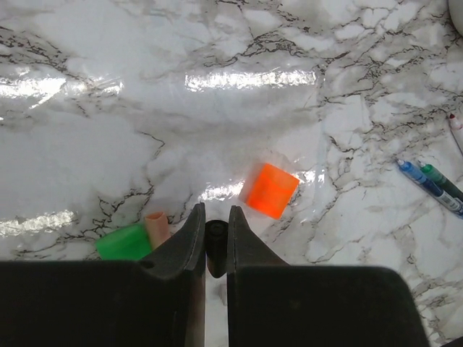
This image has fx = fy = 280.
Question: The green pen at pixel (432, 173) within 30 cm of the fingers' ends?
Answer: Yes.

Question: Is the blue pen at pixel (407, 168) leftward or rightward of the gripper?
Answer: Pretty sure it's right.

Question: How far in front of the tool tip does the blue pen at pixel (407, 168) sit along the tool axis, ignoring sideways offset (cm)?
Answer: 7.1 cm ahead.

